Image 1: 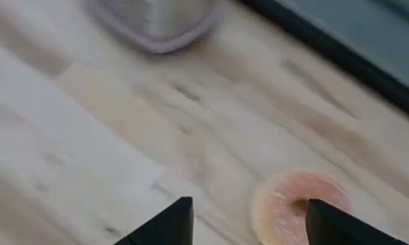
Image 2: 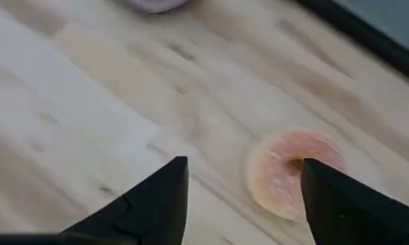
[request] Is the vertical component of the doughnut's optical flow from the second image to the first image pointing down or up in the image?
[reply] Down.
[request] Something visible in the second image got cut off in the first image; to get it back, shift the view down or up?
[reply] Down.
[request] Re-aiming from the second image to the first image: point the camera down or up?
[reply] Up.
